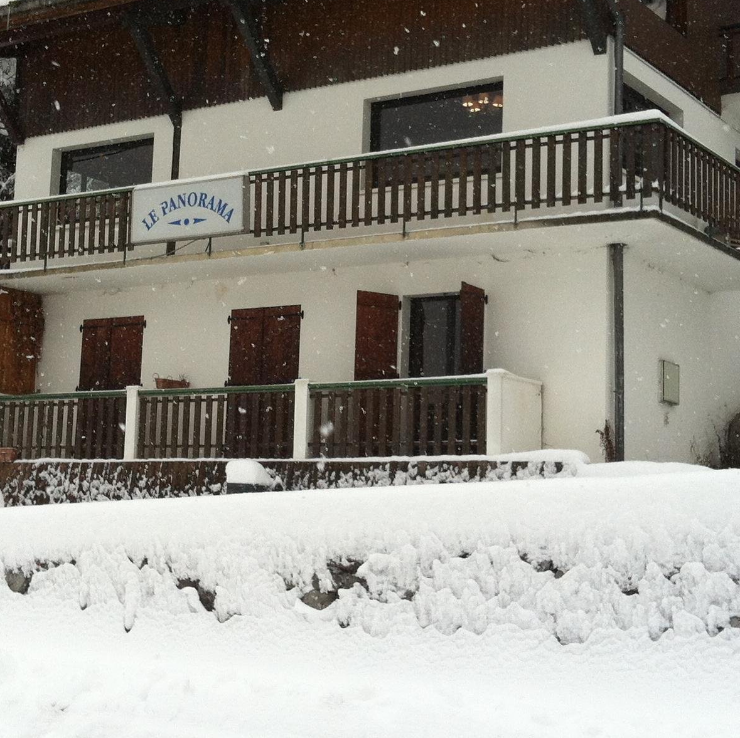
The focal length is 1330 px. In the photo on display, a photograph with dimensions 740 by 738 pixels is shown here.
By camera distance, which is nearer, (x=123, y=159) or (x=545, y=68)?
(x=545, y=68)

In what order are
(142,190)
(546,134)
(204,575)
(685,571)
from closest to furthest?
(685,571) → (204,575) → (546,134) → (142,190)

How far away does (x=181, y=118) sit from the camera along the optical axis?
20047 millimetres

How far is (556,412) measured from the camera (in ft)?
53.1

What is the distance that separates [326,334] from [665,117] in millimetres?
5475

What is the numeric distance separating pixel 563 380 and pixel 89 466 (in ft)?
20.7

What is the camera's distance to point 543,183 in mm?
16658

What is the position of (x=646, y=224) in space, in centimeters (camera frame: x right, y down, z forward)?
(312, -165, 1519)

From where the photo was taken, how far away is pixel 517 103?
17.0 meters

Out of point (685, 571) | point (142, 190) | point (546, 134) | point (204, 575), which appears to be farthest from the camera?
point (142, 190)

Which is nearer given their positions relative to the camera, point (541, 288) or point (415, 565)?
point (415, 565)

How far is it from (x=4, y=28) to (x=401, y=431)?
31.3 ft

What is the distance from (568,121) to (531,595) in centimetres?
908

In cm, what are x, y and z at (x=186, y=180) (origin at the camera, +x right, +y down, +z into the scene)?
(-250, -257, 1785)

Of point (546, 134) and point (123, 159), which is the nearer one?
point (546, 134)

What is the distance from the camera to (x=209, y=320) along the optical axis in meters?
19.0

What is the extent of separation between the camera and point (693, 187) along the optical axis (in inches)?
626

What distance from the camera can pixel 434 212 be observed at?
15990 millimetres

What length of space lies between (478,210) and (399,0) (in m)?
4.22

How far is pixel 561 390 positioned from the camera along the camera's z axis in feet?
53.2

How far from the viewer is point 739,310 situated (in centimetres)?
1983

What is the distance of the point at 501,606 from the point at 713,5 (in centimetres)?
1350

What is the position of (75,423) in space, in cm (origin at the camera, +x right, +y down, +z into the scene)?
(-401, 75, 1794)
